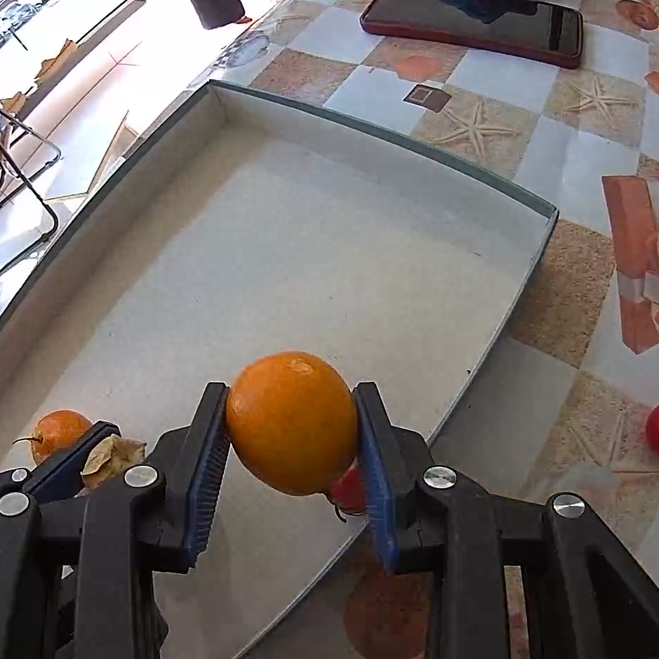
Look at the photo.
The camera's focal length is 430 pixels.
The orange located at [288, 410] — depth? 0.098 metres
Find the true width of the orange located at [288, 410]. 0.032 metres
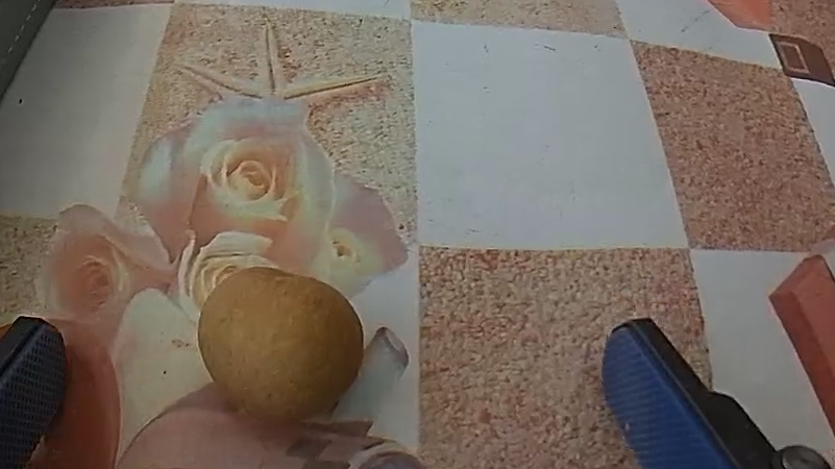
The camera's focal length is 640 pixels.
The kiwi located at [283, 342] — depth? 0.095 metres
Find the true width of the kiwi located at [283, 342]. 0.027 metres
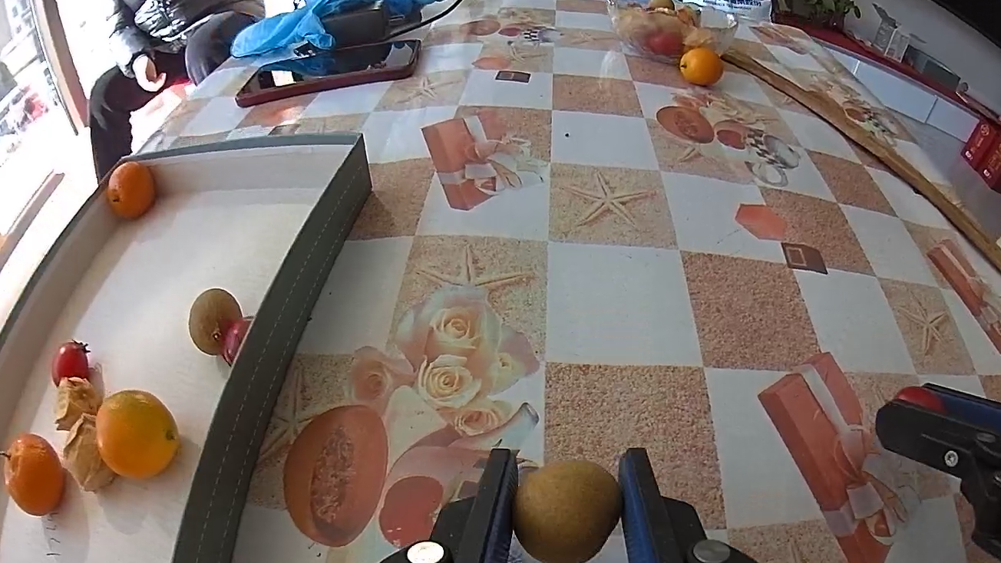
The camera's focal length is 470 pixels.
The kiwi located at [216, 308] — depth? 0.150 metres
Find the true width of the yellow-brown round fruit located at [566, 509]. 0.023 metres
